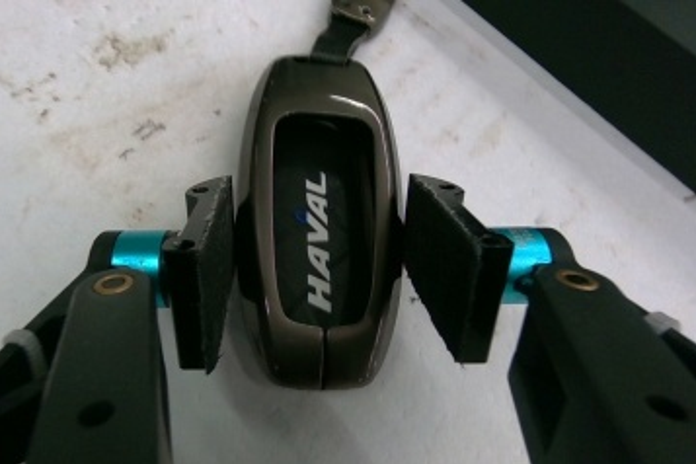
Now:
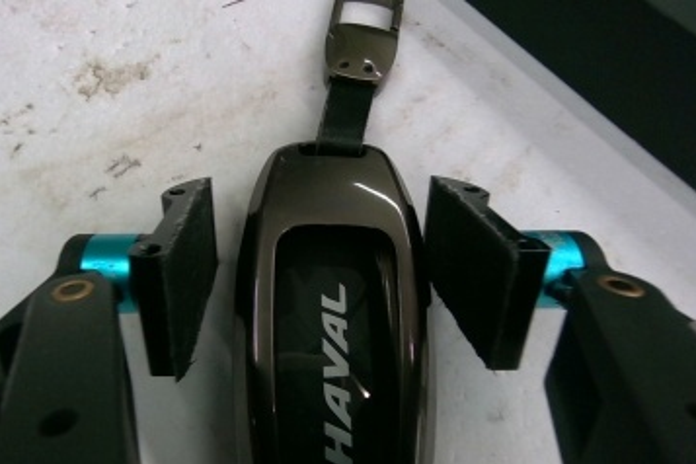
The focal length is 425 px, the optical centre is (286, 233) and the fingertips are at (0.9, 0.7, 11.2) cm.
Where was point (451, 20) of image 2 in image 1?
[434, 3]
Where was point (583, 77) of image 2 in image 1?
[547, 51]
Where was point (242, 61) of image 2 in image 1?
[252, 36]
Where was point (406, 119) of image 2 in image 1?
[401, 88]
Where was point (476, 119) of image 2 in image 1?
[460, 88]
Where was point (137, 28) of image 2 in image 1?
[150, 4]
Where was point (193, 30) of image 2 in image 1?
[204, 7]
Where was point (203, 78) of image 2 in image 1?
[217, 51]
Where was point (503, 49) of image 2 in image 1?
[478, 28]
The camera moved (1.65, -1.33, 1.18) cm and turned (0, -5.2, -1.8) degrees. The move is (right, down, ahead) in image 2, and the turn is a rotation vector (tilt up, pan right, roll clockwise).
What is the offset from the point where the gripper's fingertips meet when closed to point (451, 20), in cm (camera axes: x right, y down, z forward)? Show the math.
In image 1: (434, 3)
Lens distortion: small
Corrected for the turn = (434, 3) rotated by (0, 5.2, 1.8) degrees = (486, 0)
Shift in x = 486 - 451 = 35 px
Pixels from centre = 486 - 286 = 200 px
Depth = (focal length * move right - pixels from centre * move ahead) / shift = (425 * 1.65 - 200 * 1.18) / 35 = (701.25 - 236) / 35 = 465.25 / 35 = 13.3 cm
Right of the camera = (x - centre x) * depth / focal length = (451 - 286) * 13.3 / 425 = 5.2 cm
Down from the camera = (y - centre y) * depth / focal length = (20 - 233) * 13.3 / 425 = -6.7 cm
Offset = (right, down, depth) - fingertips = (5.2, -6.7, 13.3) - (0.9, 0.7, 11.2) = (4.3, -7.4, 2.1) cm
Would the fingertips close on that exact spot? no
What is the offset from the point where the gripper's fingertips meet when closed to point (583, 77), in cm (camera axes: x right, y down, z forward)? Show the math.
In image 1: (547, 51)
Lens distortion: small
Corrected for the turn = (547, 51) rotated by (0, 5.2, 1.8) degrees = (610, 49)
Shift in y = 49 - 77 = -28 px
Pixels from centre = 49 - 233 = -184 px
Depth = (focal length * move down - pixels from centre * move ahead) / shift = (425 * (-1.33) - (-184) * 1.18) / (-28) = (-565.25 - (-217.12)) / (-28) = -348.13 / (-28) = 12.4 cm
Right of the camera = (x - centre x) * depth / focal length = (583 - 286) * 12.4 / 425 = 8.7 cm
Down from the camera = (y - centre y) * depth / focal length = (77 - 233) * 12.4 / 425 = -4.6 cm
Offset = (right, down, depth) - fingertips = (8.7, -4.6, 12.4) - (0.9, 0.7, 11.2) = (7.8, -5.3, 1.2) cm
Would the fingertips close on that exact spot? no
